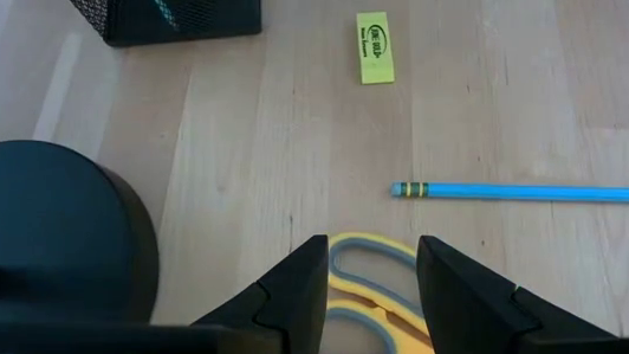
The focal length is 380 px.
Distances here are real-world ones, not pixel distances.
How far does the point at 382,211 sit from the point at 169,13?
0.18 metres

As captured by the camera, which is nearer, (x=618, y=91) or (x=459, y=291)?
(x=459, y=291)

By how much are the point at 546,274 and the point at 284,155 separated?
0.15m

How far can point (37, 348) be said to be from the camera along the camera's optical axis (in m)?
0.04

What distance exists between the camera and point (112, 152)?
0.24 m

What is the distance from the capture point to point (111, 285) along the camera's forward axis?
18.2 centimetres

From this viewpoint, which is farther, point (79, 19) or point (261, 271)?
point (79, 19)

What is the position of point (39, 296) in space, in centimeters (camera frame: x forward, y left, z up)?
(18.4, 13.0, -5.7)

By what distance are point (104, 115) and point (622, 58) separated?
32.4cm

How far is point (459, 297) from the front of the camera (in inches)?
2.93

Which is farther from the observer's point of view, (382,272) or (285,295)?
(382,272)

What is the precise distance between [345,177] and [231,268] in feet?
0.26

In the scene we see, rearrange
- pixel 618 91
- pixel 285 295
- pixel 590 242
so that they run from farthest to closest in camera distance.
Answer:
pixel 618 91
pixel 590 242
pixel 285 295

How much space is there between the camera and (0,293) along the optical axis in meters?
0.19

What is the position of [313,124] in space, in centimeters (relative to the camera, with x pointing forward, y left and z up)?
(23.0, 0.0, 3.1)

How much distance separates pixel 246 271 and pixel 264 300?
13.9 cm

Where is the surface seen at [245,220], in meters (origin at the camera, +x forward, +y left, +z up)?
(0.213, 0.038, -0.024)

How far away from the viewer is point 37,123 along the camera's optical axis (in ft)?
0.82

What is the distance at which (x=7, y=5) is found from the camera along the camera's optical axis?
289 mm

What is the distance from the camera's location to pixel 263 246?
0.21 m

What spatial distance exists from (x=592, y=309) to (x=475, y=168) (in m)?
0.09

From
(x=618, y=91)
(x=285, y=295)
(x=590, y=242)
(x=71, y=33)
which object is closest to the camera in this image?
(x=285, y=295)

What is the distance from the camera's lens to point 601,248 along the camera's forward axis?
188 mm
